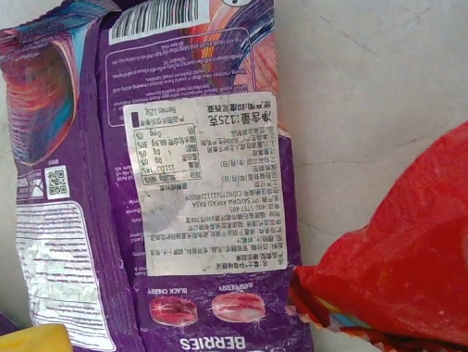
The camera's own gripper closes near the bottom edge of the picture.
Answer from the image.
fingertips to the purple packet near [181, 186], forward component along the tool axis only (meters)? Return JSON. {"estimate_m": 0.045}
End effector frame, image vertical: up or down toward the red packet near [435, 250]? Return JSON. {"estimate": "up"}
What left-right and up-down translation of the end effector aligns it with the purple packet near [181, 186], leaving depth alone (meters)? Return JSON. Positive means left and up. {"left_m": 0.015, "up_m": 0.024}
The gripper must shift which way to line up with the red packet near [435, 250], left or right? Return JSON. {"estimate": "right"}
